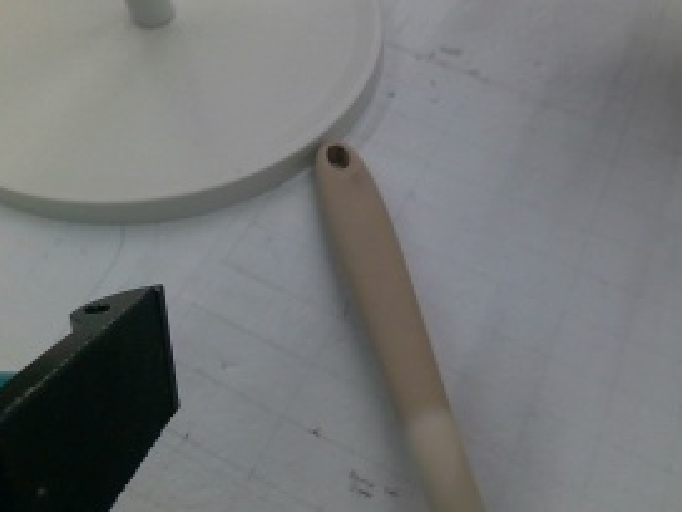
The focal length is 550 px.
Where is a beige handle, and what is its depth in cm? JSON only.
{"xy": [362, 234], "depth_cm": 18.7}
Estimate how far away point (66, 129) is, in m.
0.208
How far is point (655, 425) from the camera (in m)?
0.179
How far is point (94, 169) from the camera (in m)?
0.200
